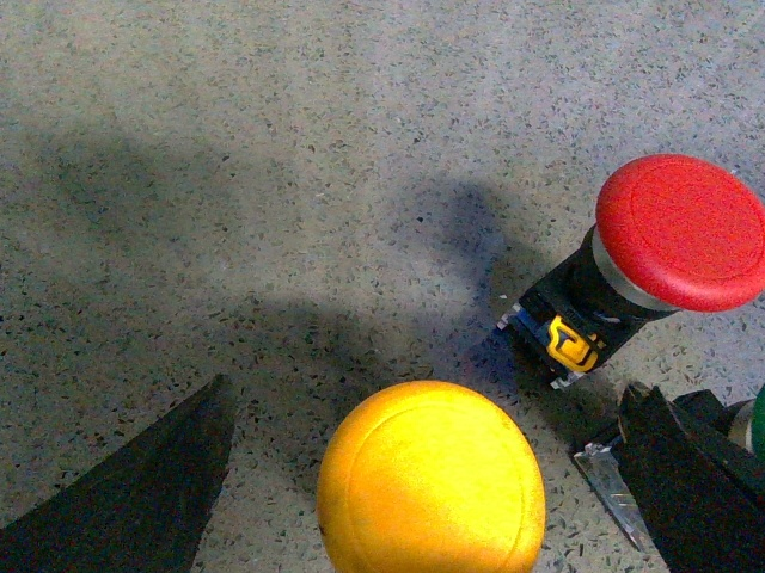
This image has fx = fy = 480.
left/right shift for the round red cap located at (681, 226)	Right: 0.054 meters
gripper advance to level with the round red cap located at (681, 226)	0.015 meters
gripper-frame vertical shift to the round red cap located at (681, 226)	Up: 0.032 meters
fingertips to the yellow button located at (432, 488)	0.029 meters
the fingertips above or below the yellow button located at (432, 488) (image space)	Above
